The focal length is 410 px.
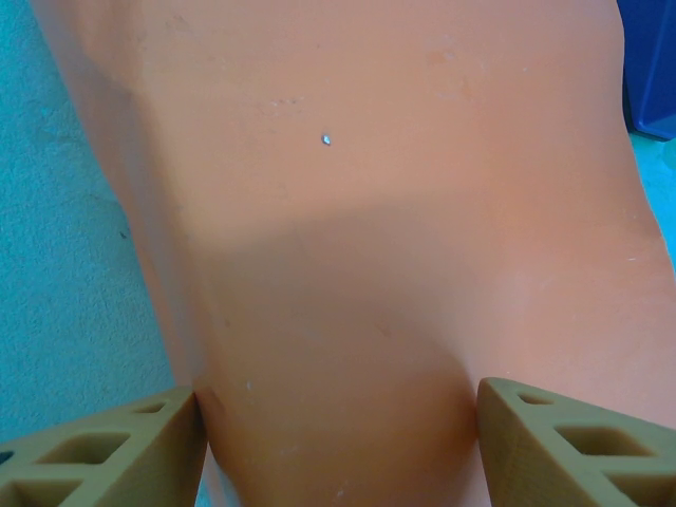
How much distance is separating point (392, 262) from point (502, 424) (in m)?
0.039

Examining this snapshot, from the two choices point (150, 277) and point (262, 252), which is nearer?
point (262, 252)

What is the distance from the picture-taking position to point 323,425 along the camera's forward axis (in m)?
0.080

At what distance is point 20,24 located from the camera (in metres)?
0.113

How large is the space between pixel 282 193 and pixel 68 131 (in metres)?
0.075

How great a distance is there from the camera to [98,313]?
11.4 centimetres

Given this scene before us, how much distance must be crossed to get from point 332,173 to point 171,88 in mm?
36

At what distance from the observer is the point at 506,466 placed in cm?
7.7

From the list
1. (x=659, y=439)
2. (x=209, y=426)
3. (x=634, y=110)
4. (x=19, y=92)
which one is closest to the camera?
(x=659, y=439)

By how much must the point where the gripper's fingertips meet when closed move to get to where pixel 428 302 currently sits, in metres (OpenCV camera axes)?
(0.021, -0.022, 0.001)

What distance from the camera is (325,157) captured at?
9.1cm

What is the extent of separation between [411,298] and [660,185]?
31.8 centimetres

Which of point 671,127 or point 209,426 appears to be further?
point 671,127

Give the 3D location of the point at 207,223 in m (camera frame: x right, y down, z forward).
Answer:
(-0.024, -0.005, 0.079)

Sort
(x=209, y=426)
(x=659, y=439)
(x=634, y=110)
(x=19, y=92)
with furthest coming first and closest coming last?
(x=634, y=110)
(x=19, y=92)
(x=209, y=426)
(x=659, y=439)

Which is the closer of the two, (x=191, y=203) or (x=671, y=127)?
(x=191, y=203)

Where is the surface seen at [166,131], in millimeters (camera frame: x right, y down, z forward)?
(-32, -23, 79)

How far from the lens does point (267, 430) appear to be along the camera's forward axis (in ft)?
0.253

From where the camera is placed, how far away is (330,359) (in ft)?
0.275

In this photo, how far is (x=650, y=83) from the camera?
272 millimetres

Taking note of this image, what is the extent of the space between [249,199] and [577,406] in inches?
2.91

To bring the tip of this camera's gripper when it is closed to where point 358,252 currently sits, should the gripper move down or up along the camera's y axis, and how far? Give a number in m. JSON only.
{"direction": "up", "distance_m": 0.034}

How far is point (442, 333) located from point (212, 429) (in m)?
0.054

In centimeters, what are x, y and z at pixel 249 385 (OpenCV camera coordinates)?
(-1.6, 2.5, 7.8)

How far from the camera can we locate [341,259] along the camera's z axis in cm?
8.9

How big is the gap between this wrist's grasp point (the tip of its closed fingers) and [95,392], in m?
0.069

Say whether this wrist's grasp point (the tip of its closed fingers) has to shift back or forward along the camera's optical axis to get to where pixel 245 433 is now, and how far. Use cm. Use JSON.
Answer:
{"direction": "back", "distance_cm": 1.7}
